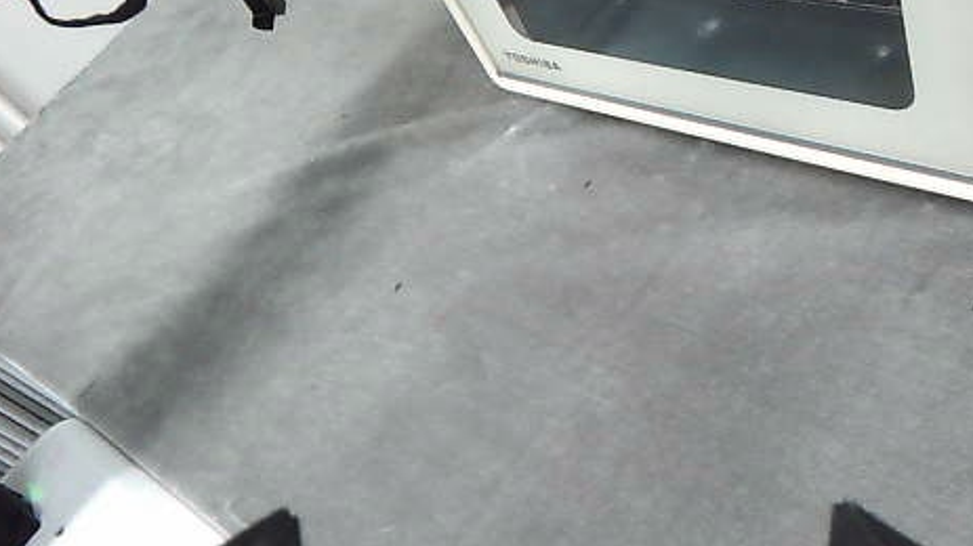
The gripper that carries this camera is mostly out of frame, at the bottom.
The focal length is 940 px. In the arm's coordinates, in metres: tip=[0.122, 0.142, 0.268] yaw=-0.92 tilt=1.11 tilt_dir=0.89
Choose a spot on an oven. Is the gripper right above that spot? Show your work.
Oven: pixel (757, 103)
Where the gripper would land: below the picture
Gap right in the picture ≈ 0.011 m
Gap up in the picture ≈ 0.293 m
Picture right, in the arm's axes = (cos(yaw), sin(yaw)) = (cos(-0.92), sin(-0.92)) = (0.606, -0.796)
Picture up, in the arm's axes = (-sin(yaw), cos(yaw)) = (0.796, 0.606)
Move = gap right × picture right + gap up × picture up = 0.011 × (0.606, -0.796) + 0.293 × (0.796, 0.606) = (0.240, 0.169) m
Target = tip + move = (0.122, 0.142) + (0.240, 0.169) = (0.362, 0.311) m
Distance to move = √(0.240² + 0.169²) = 0.294 m
Lined up (within 0.02 m)? 0.294 ≥ 0.02, so no
